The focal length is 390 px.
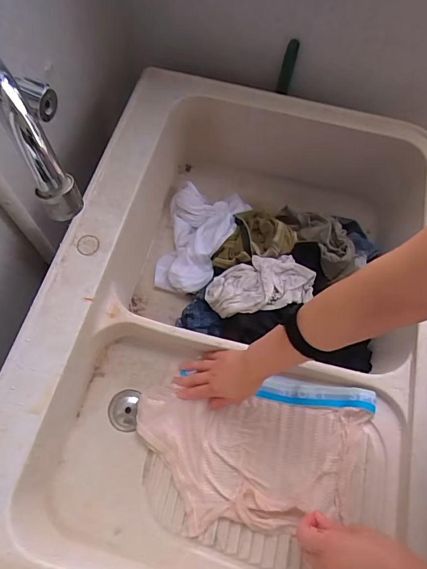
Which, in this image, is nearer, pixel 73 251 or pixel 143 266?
pixel 73 251

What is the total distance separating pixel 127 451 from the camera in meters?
0.606

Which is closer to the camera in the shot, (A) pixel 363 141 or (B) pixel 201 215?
(A) pixel 363 141

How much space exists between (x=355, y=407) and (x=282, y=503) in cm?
16.6

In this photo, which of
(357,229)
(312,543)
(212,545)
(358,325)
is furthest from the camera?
(357,229)

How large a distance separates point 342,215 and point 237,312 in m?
0.339

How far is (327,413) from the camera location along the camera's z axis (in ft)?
1.910

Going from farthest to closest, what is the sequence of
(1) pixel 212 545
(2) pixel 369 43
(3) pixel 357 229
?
(3) pixel 357 229 > (2) pixel 369 43 > (1) pixel 212 545

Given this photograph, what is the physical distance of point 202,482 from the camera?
1.873 feet

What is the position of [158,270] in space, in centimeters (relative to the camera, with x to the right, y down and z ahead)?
(-11.1, -2.8, 77.5)

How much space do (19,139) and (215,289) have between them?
51.3 centimetres

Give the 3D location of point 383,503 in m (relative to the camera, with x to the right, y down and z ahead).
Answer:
(0.220, 0.284, 0.520)

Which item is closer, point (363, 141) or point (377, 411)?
point (377, 411)

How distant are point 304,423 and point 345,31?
0.673m

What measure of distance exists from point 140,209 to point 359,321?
1.578ft

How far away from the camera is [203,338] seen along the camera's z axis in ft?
2.058

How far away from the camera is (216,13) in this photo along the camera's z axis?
0.707 metres

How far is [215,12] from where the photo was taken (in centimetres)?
70.7

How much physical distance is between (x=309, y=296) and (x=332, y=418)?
0.211 metres

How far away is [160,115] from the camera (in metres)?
0.710

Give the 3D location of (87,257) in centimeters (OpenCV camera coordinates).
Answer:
(-19.7, -4.3, 59.9)

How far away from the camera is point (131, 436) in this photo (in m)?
0.614

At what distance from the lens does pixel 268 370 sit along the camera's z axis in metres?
0.513
